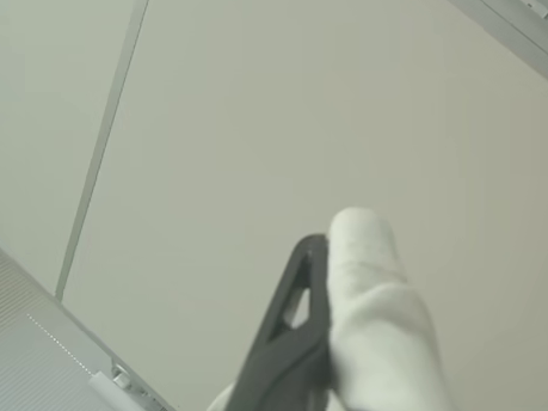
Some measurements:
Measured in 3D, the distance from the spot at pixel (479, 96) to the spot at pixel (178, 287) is 54 centimetres.
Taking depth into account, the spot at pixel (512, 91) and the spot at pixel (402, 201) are 16 centimetres apart.
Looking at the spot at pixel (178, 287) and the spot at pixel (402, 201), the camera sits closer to the spot at pixel (402, 201).
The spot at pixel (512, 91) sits 50 centimetres from the camera.
